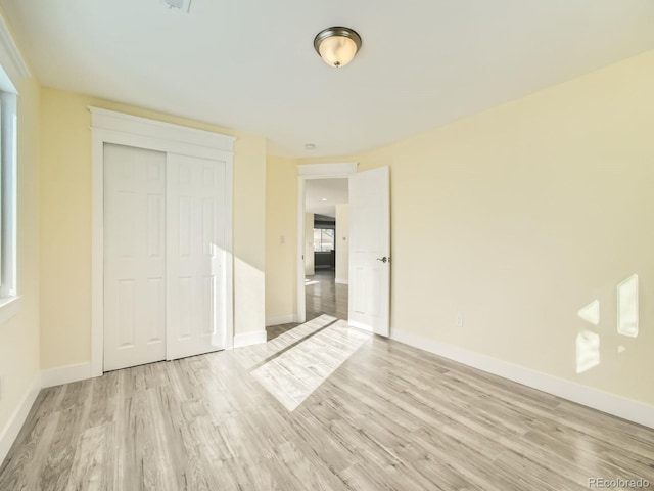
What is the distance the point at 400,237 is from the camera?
361cm

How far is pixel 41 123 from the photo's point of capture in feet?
7.64

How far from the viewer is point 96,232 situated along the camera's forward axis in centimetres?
253

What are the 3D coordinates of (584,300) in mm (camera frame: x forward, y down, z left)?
(2182, 416, -1957)

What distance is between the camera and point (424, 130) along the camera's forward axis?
3232mm

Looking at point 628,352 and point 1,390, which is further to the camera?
point 628,352

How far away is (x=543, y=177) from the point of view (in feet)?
7.84

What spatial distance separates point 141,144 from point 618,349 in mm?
4235

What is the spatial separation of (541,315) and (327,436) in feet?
6.50

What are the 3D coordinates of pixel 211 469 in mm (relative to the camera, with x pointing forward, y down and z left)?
(1528, 1191, 619)

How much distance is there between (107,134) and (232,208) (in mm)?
1254

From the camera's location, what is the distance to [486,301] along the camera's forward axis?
275 cm

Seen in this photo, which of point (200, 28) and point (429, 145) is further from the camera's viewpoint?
point (429, 145)

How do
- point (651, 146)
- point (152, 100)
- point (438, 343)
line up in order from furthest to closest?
point (438, 343)
point (152, 100)
point (651, 146)

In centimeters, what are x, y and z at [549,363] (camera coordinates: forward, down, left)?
(234, 96, -182)

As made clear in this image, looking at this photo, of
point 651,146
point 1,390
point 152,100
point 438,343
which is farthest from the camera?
point 438,343

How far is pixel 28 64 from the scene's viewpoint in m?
2.02

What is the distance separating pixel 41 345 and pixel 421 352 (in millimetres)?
3521

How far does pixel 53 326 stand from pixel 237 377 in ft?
5.12

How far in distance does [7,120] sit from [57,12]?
0.74m

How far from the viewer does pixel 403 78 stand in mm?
2176

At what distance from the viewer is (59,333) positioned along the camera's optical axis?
2.40m

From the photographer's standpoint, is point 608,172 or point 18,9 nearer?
point 18,9
